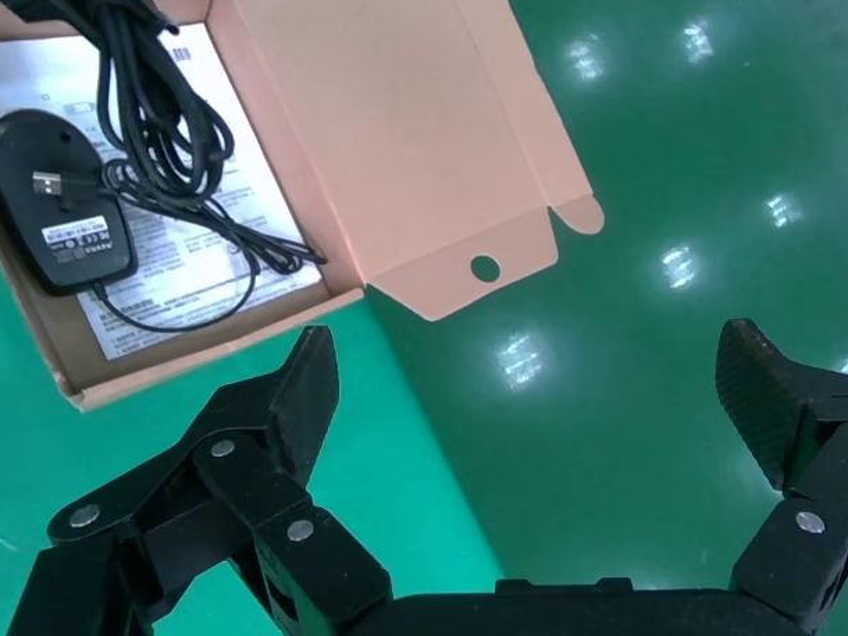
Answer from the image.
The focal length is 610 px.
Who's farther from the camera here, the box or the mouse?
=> It's the box.
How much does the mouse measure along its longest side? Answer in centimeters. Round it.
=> around 11 cm
